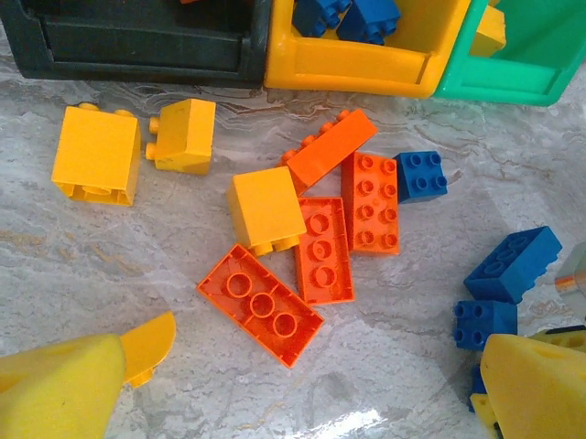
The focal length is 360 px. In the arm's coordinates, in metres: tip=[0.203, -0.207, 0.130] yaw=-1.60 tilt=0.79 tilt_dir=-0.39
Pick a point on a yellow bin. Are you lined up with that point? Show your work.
Yellow bin: at (348, 71)
Going straight down, the gripper lands at: (233, 337)
Offset right in the image ≈ 0.056 m
Offset up in the image ≈ 0.157 m
Image right, in the arm's axes = (cos(yaw), sin(yaw)) = (cos(-1.60), sin(-1.60)) = (-0.029, -1.000)
Image up, in the arm's axes = (-sin(yaw), cos(yaw)) = (1.000, -0.029)
Move = offset right × image right + offset up × image up = 0.056 × (-0.029, -1.000) + 0.157 × (1.000, -0.029) = (0.155, -0.061) m
New position = tip + move = (0.203, -0.207) + (0.155, -0.061) = (0.358, -0.268) m
Distance to move = √(0.155² + (-0.061)²) = 0.167 m
Lined up (within 0.02 m)? 0.167 ≥ 0.02, so no
